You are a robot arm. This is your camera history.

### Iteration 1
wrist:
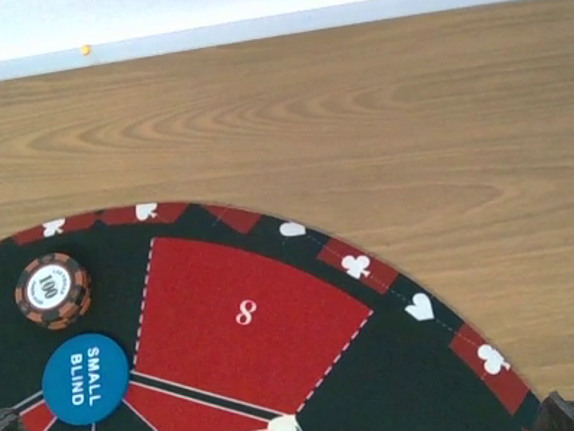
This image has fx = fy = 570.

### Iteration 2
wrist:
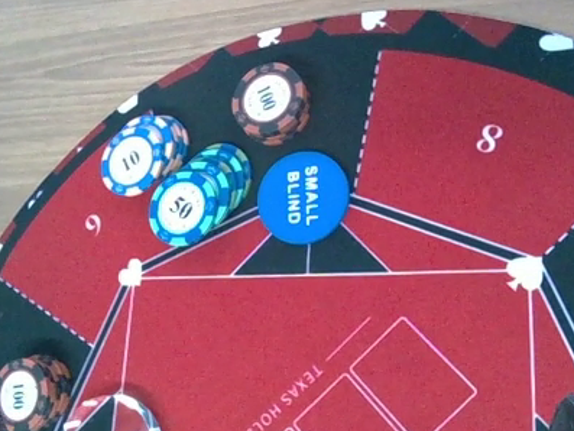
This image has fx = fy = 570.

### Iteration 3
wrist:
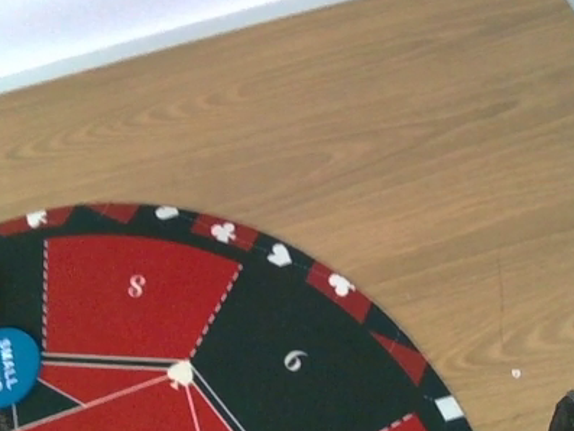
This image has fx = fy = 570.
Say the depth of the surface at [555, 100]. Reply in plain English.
The surface at [555, 100] has a depth from the camera of 40 centimeters.
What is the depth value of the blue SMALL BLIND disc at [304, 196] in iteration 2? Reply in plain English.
By my estimate, the blue SMALL BLIND disc at [304, 196] in iteration 2 is 29 centimeters from the camera.
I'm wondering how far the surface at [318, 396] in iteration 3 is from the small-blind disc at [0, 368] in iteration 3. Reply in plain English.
The segment joining the small-blind disc at [0, 368] in iteration 3 and the surface at [318, 396] in iteration 3 has a length of 19 centimeters.
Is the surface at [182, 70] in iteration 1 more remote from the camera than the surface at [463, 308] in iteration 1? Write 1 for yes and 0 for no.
1
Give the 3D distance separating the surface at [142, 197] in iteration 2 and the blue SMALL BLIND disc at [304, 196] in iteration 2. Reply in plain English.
The estimated distance from the blue SMALL BLIND disc at [304, 196] in iteration 2 to the surface at [142, 197] in iteration 2 is 10 centimeters.
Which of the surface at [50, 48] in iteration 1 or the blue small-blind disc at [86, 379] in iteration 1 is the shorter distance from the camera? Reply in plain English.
Out of the surface at [50, 48] in iteration 1 and the blue small-blind disc at [86, 379] in iteration 1, closest to the camera is the blue small-blind disc at [86, 379] in iteration 1.
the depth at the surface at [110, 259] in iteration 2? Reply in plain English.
The depth of the surface at [110, 259] in iteration 2 is 32 centimeters.
